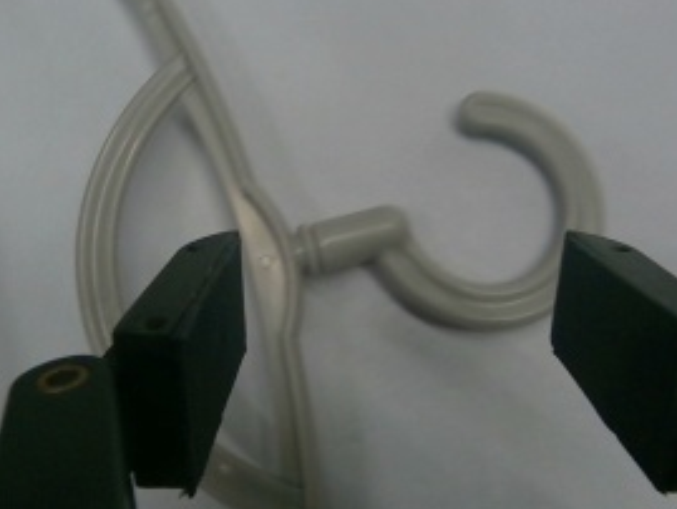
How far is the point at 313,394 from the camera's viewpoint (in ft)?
0.470

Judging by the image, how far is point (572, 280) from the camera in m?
0.095

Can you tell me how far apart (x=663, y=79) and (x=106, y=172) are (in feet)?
0.532

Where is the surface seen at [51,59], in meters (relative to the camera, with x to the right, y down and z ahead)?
(-0.085, -0.058, 0.162)

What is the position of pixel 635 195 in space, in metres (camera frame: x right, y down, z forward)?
(0.083, -0.017, 0.150)

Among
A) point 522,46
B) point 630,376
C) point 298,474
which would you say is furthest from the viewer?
point 522,46

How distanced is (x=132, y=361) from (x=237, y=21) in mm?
126

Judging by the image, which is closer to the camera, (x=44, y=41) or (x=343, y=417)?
(x=343, y=417)

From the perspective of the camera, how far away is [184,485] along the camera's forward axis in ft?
0.236

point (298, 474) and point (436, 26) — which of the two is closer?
point (298, 474)

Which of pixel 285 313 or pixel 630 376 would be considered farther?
pixel 285 313

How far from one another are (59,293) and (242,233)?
0.173ft

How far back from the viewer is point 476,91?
0.510 feet

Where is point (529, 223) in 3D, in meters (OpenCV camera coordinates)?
(0.053, -0.009, 0.150)

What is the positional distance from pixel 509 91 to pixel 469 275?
0.182ft

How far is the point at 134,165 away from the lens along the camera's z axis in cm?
15.5

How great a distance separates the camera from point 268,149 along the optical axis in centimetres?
15.5

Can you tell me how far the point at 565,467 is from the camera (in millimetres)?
139

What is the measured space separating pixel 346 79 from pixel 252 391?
9.1cm

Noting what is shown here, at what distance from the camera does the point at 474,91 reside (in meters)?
0.156

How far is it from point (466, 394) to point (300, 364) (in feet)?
0.144

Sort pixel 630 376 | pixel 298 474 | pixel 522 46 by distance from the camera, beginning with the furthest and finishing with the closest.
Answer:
pixel 522 46 > pixel 298 474 > pixel 630 376

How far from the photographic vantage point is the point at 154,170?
15.5 cm
